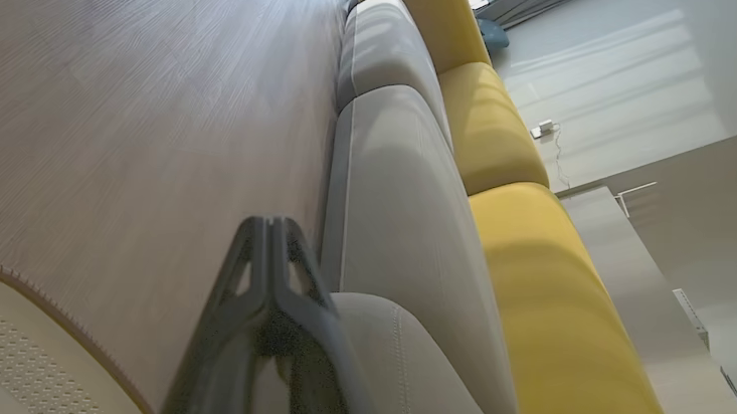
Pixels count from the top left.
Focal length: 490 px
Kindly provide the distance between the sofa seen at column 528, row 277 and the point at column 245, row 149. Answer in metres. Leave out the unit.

1.02

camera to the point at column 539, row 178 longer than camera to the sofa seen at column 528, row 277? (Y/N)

Y

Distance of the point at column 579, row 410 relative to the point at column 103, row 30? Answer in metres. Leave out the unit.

1.38

